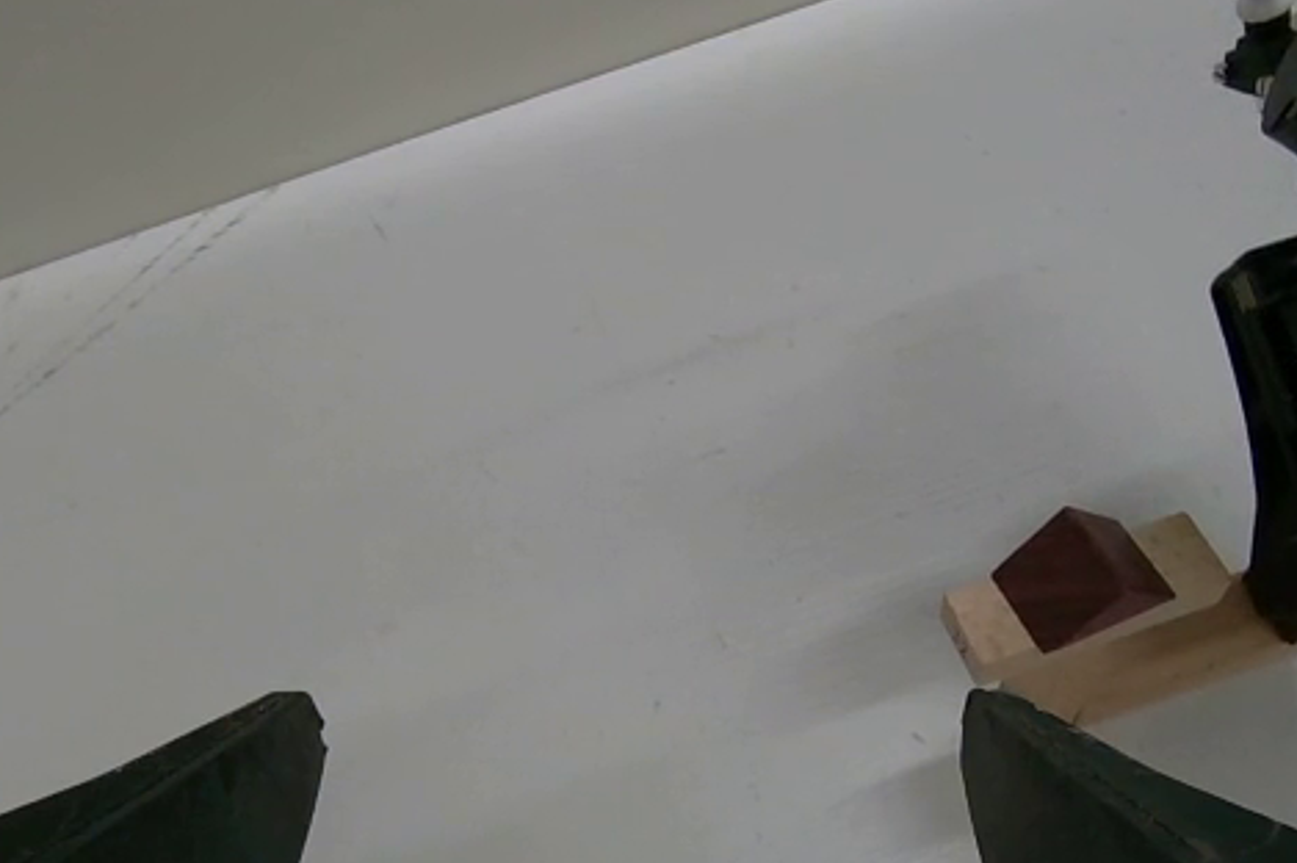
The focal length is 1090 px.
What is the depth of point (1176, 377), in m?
0.439
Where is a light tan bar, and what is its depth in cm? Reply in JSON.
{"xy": [1160, 654], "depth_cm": 36.3}
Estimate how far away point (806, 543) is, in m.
0.421
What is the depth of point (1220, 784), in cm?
35.4
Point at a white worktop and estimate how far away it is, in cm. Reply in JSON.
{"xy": [474, 471], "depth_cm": 46.1}
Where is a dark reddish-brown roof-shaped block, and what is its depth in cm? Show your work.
Pixel: (1079, 582)
Opposite edges: (1018, 619), (1134, 543)
Span in pixels = sqrt((1134 - 1018)^2 + (619 - 543)^2) = 139 px
True span ≈ 3.7 cm
Distance = focal length * true span / span in pixels = 1090 * 3.7 / 139 = 29.0 cm
